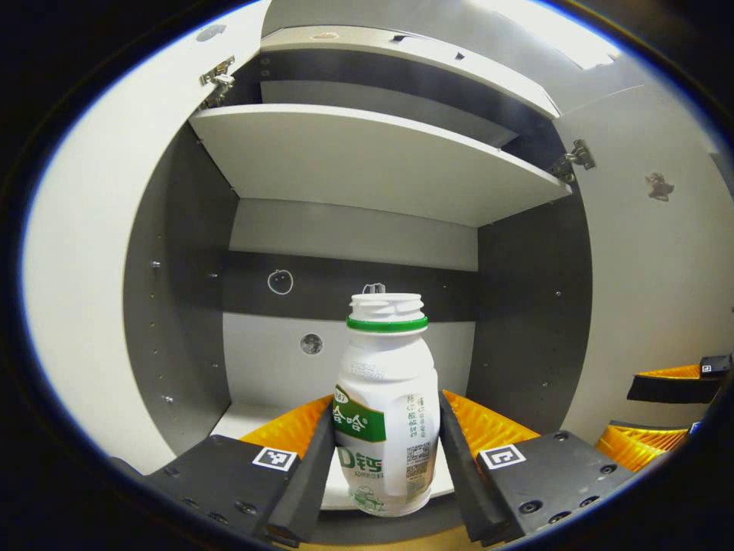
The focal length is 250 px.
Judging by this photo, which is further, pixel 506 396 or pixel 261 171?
pixel 506 396

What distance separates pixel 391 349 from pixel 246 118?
256 millimetres

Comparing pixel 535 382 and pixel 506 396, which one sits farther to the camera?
pixel 506 396

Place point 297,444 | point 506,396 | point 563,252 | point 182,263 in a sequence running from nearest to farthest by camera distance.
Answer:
point 297,444 < point 182,263 < point 563,252 < point 506,396

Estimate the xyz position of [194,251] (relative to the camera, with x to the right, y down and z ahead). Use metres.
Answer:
(-0.213, -0.034, 0.246)

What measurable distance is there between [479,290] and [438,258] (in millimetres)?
114

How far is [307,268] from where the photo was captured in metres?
0.395

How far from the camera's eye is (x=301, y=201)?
405 mm

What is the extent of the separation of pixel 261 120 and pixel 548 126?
1.369ft

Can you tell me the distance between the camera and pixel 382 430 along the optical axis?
88 mm

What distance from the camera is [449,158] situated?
0.237 meters

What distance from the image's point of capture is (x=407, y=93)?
273 mm

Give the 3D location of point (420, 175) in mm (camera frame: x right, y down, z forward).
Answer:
(68, -148, 288)

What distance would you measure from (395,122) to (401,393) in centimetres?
24.3

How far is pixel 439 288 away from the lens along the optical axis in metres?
0.436

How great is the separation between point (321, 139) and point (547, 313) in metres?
0.387

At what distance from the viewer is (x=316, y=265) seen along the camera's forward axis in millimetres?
398

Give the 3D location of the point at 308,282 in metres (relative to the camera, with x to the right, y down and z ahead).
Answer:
(-0.096, 0.013, 0.393)

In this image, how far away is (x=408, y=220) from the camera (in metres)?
0.441

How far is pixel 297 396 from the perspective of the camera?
0.372 metres

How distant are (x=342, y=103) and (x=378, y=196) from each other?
20.2 centimetres

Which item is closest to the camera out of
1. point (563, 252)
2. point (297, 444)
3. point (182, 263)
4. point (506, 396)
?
point (297, 444)

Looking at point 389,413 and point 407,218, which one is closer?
point 389,413
